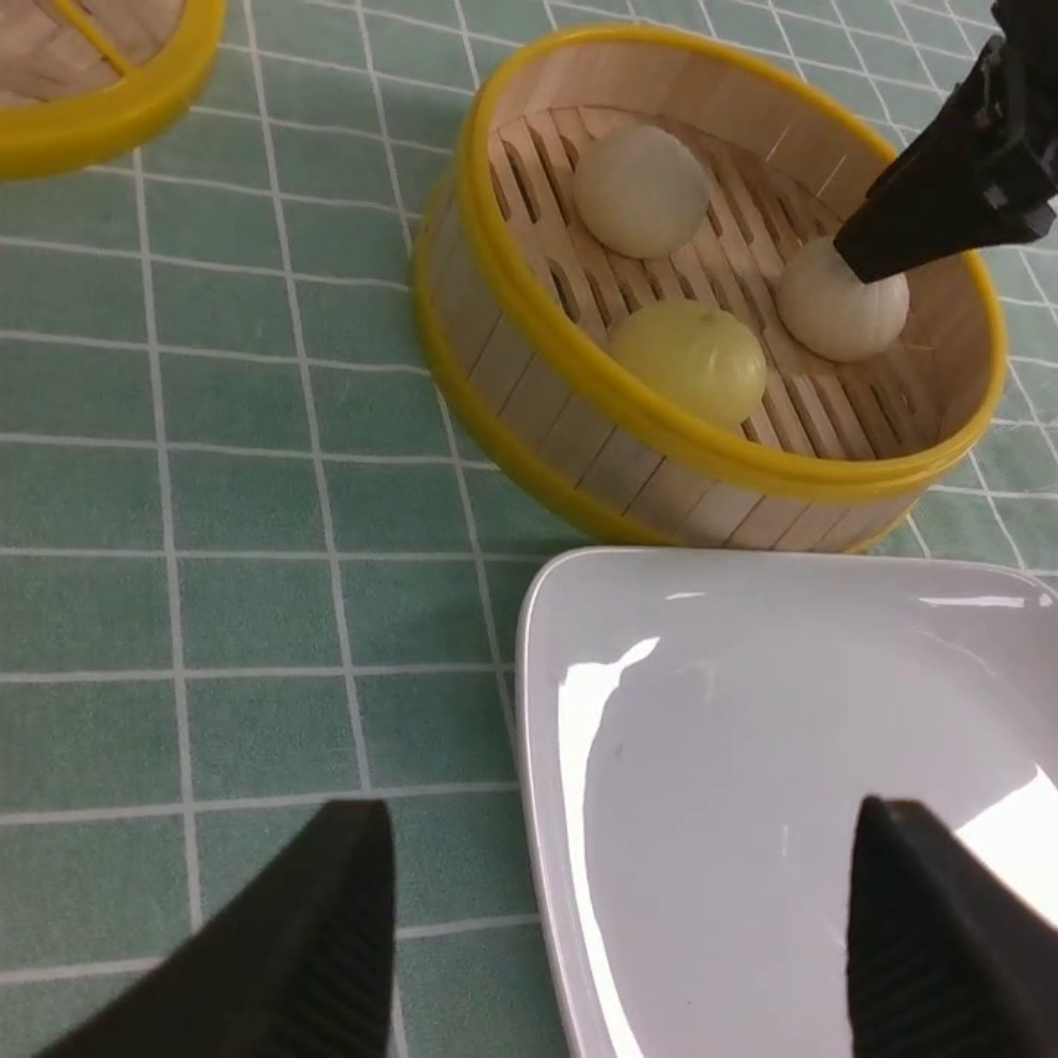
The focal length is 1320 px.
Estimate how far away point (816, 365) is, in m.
0.523
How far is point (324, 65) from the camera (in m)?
0.547
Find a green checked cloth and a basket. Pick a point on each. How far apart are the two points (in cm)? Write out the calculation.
Green checked cloth: at (87, 553), depth: about 38.5 cm
Basket: at (805, 482), depth: about 43.3 cm
Difference across the image: about 21.8 cm
Depth difference = 43.3 - 38.5 = 4.8 cm
Straight-line distance = sqrt(difference across the image^2 + depth difference^2) = sqrt(21.8^2 + 4.8^2) = 22.3 cm
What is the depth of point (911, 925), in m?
0.098
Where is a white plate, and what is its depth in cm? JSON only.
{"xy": [760, 688], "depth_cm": 45.0}
